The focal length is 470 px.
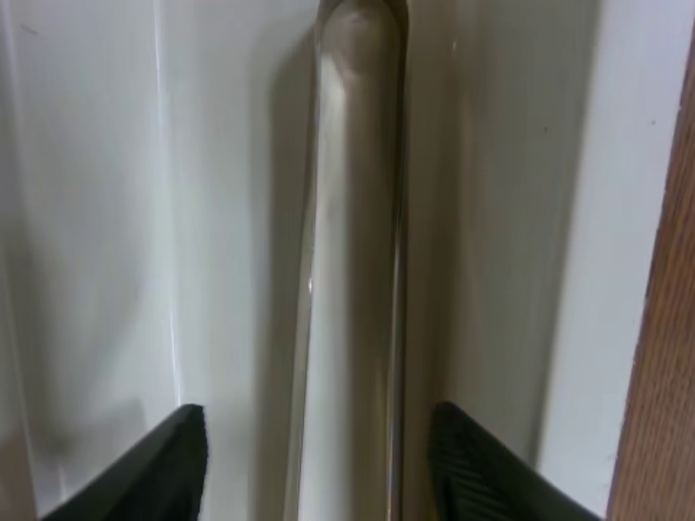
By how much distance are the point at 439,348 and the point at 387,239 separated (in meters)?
0.03

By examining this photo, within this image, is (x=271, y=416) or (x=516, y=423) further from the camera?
(x=271, y=416)

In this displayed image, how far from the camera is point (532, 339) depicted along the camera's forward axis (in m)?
0.09

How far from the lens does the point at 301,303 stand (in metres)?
0.13

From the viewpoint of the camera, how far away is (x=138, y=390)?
13.4cm

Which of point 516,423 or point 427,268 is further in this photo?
point 427,268

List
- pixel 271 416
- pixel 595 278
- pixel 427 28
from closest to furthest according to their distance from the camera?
1. pixel 595 278
2. pixel 427 28
3. pixel 271 416

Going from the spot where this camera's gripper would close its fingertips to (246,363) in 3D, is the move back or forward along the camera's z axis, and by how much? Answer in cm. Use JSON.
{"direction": "forward", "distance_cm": 4.2}

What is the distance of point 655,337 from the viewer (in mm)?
147

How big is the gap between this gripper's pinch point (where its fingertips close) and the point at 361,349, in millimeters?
43

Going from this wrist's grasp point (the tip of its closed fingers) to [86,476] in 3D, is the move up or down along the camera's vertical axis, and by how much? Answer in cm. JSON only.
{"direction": "down", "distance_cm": 3.3}

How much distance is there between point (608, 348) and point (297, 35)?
3.87 inches

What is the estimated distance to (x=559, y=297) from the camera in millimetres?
85

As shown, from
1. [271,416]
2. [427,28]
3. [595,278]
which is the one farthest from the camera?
[271,416]

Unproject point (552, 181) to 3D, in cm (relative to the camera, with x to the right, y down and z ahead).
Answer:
(3.6, -1.4, 8.6)

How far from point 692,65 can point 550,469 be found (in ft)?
0.37

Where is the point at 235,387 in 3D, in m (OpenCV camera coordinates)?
(-0.034, 0.038, 0.138)

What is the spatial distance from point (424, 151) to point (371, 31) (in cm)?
3.2

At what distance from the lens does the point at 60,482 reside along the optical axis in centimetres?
13.9

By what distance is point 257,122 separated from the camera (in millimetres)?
122

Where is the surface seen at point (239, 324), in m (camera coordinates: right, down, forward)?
(-0.031, 0.018, 0.134)

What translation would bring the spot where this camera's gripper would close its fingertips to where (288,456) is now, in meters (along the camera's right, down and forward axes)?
(-0.012, 0.026, 0.049)

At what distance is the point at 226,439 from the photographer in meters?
0.14

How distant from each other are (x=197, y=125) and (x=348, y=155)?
40 mm

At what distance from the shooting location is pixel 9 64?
0.11 meters

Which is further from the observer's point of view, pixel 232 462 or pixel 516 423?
pixel 232 462

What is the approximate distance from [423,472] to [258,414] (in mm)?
52
